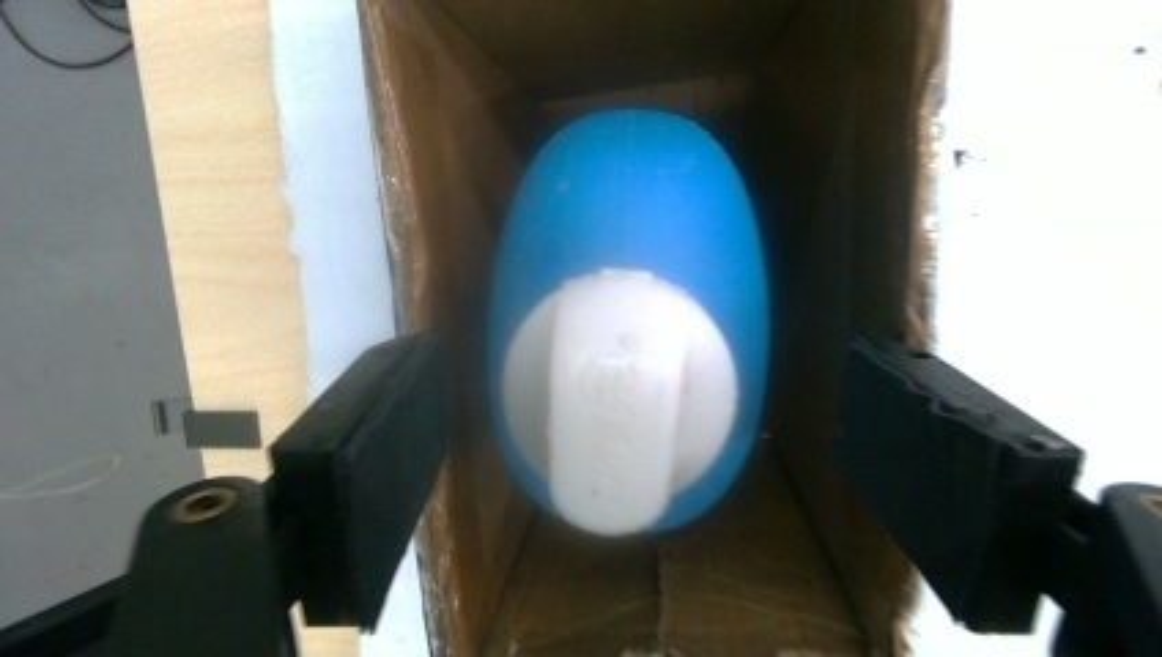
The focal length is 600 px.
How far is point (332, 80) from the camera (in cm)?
28.1
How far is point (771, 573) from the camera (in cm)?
14.8
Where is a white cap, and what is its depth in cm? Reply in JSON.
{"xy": [617, 362], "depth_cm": 6.0}
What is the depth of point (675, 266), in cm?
7.6
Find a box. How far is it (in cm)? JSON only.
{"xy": [804, 78], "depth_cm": 16.1}
